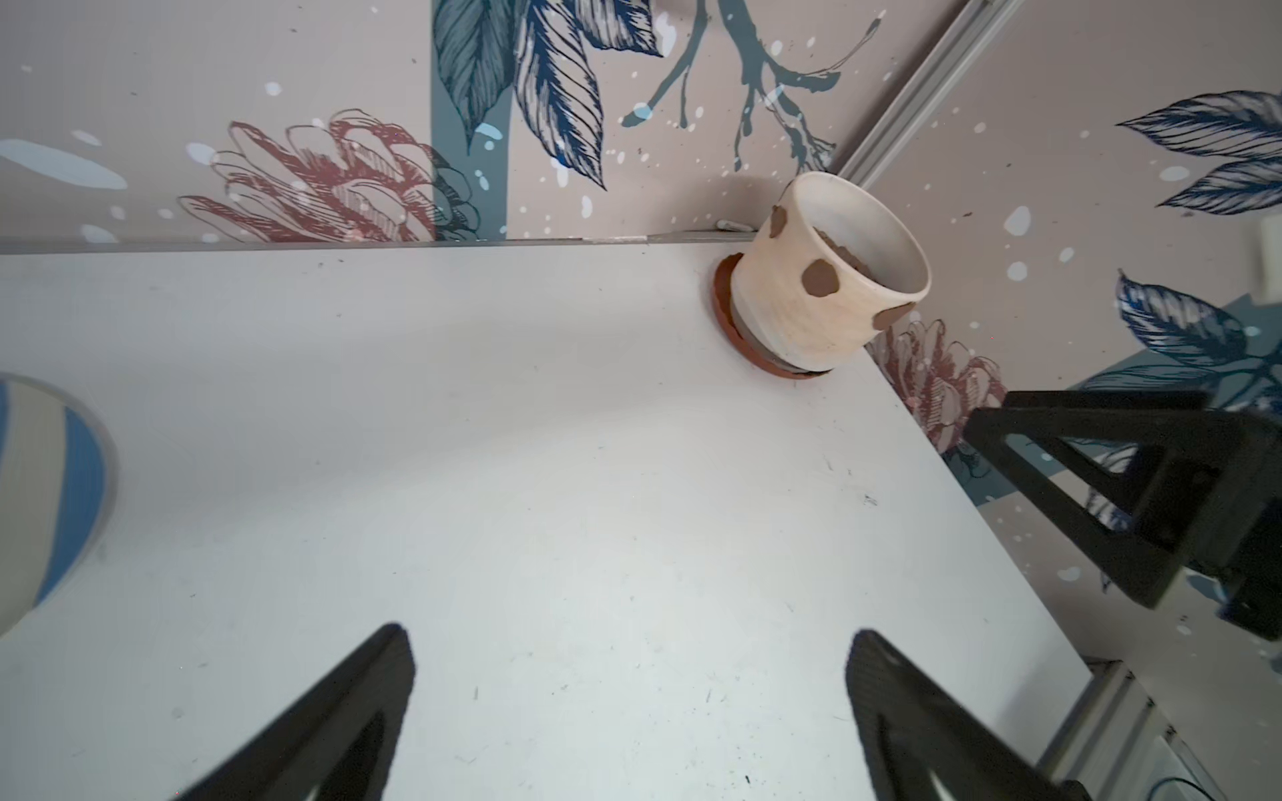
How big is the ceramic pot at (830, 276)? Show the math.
Actual size ≈ 25.0 cm
Opposite edges: (762, 346), (886, 208)
Apparent size = √((886 - 762)² + (346 - 208)²) = 186 px
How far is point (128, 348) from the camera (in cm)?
35.2
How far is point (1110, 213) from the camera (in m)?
0.53
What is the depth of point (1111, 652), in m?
0.59
